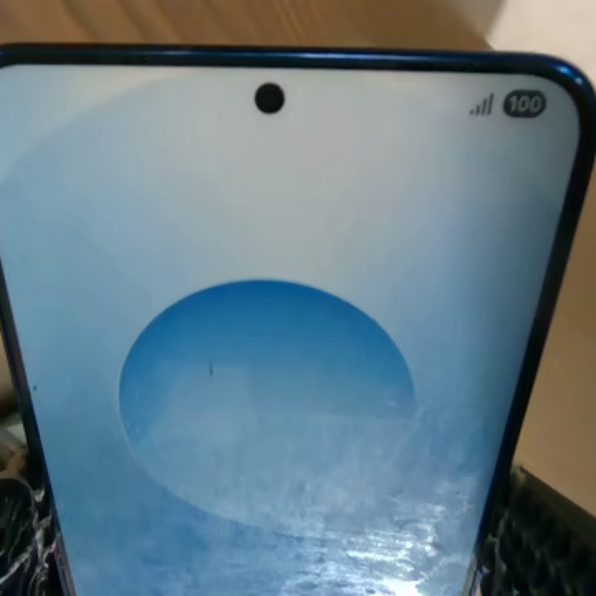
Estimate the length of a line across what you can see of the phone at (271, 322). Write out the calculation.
Physical size ≈ 8.2 cm
Edges: (1, 319), (547, 326)
Apparent size = √((547 - 1)² + (326 - 319)²) = 546 px
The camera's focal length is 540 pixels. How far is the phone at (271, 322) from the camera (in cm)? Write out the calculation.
Depth = focal length × physical size / apparent size = 540 × 8.2 / 546 = 8.1 cm
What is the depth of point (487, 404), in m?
0.086
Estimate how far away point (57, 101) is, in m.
0.069
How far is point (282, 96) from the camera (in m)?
0.068
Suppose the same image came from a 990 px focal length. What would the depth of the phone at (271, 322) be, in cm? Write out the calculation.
Depth = focal length × physical size / apparent size = 990 × 8.2 / 546 = 14.9 cm
